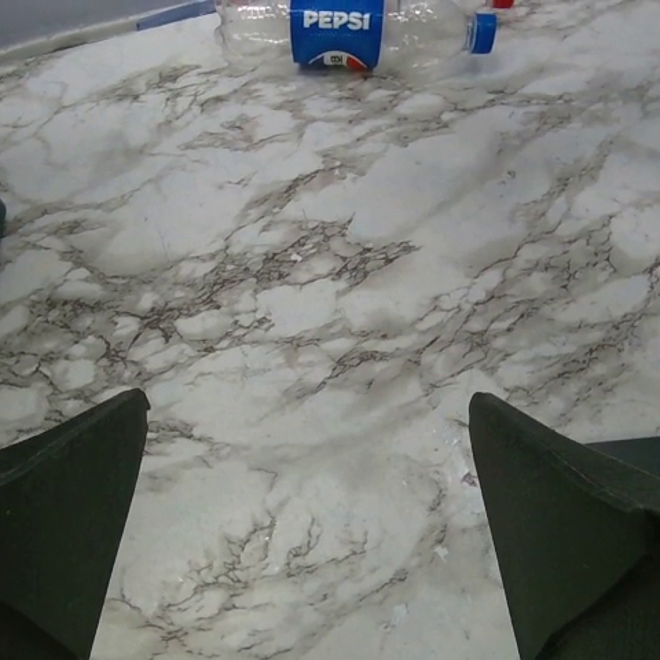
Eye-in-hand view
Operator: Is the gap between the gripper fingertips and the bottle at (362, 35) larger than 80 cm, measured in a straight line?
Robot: Nope.
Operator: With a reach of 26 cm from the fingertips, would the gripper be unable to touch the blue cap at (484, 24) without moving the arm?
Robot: Yep.
